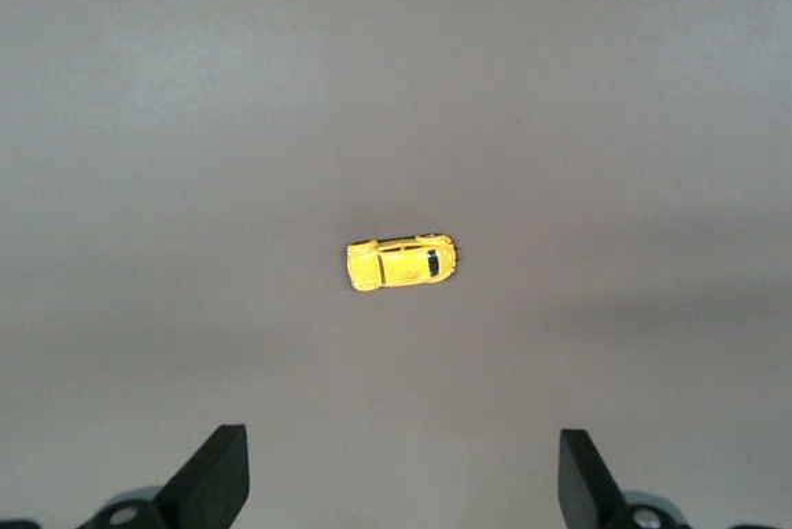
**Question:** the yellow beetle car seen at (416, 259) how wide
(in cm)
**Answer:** About 4.6 cm.

